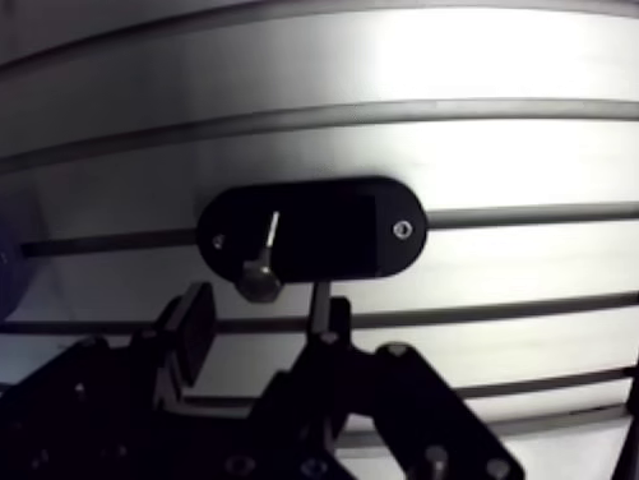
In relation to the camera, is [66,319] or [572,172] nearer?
[572,172]

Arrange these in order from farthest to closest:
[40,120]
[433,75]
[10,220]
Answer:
[10,220]
[40,120]
[433,75]

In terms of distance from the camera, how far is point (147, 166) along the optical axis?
22.1 centimetres

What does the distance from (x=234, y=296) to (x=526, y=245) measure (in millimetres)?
144

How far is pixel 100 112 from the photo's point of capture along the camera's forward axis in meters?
0.21

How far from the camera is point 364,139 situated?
20.8cm

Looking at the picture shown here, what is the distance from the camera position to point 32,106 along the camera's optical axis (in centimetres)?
21.4

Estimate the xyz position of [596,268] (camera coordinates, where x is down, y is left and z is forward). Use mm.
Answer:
(14, -139, 218)

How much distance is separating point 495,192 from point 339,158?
7.2cm

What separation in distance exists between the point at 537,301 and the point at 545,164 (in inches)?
2.95

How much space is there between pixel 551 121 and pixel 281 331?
0.547ft

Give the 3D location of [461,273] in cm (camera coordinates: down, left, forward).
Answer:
(1.6, -6.7, 22.6)

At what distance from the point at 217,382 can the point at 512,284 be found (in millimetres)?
165

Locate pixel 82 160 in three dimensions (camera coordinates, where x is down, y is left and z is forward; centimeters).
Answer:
(-4.0, 11.9, 22.2)

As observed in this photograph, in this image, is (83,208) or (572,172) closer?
(572,172)

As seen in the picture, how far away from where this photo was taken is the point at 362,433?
0.26 meters

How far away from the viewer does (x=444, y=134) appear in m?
0.20

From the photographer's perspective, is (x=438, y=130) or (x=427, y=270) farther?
(x=427, y=270)

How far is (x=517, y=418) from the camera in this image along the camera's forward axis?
0.830 feet

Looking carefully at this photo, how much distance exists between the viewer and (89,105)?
21.2 centimetres

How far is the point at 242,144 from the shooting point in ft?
0.70

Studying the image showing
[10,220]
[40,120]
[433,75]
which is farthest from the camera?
[10,220]
